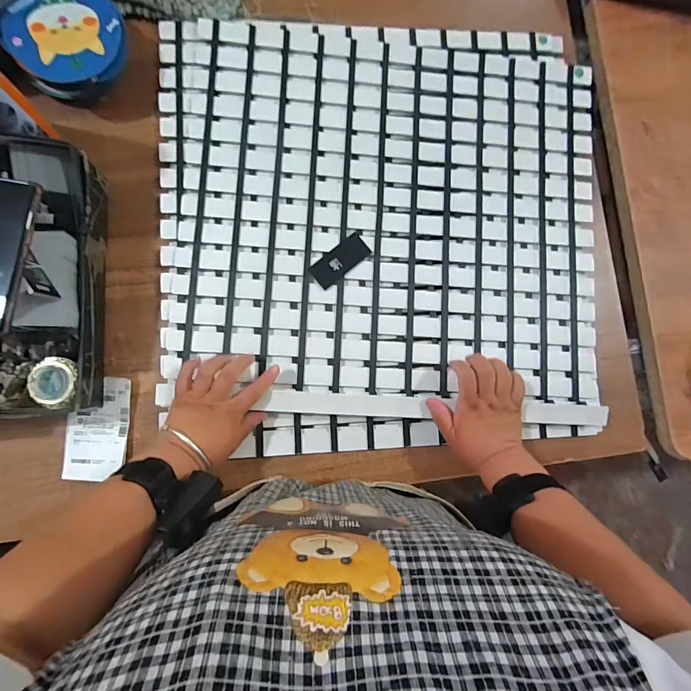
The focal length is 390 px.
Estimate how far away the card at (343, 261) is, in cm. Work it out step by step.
Endpoints: (315, 281), (363, 241)
Real size ≈ 9.0 cm
Size in pixels = √((363 − 315)² + (281 − 241)²) = 62 px
Distance = focal length × real size / size in pixels = 390 × 9.0 / 62 = 56.6 cm
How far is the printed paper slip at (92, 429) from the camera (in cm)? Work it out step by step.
Endpoints: (106, 376), (96, 482)
Real size ≈ 14.0 cm
Size in pixels = √((106 − 96)² + (482 − 376)²) = 106 px
Distance = focal length × real size / size in pixels = 390 × 14.0 / 106 = 51.5 cm
